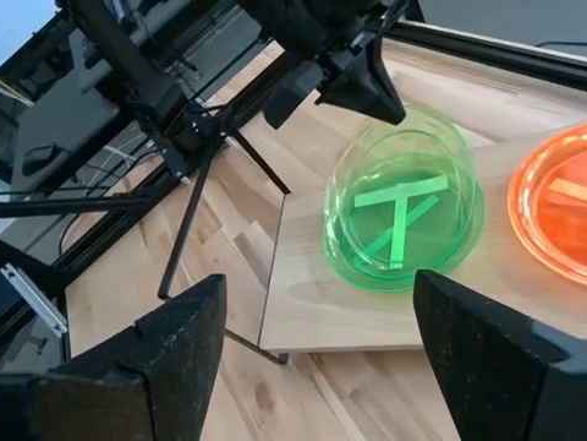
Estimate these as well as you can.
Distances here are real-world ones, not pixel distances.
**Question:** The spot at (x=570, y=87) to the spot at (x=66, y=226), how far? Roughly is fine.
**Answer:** 918 mm.

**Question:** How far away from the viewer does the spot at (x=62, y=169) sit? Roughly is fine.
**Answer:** 961 mm.

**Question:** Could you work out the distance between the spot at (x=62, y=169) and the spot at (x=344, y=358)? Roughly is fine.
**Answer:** 878 mm.

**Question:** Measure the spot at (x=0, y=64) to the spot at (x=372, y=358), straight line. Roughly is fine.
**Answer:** 3328 mm.

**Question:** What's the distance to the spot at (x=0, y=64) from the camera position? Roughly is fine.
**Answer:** 2665 mm.

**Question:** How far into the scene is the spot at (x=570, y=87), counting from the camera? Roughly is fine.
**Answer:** 445 mm.

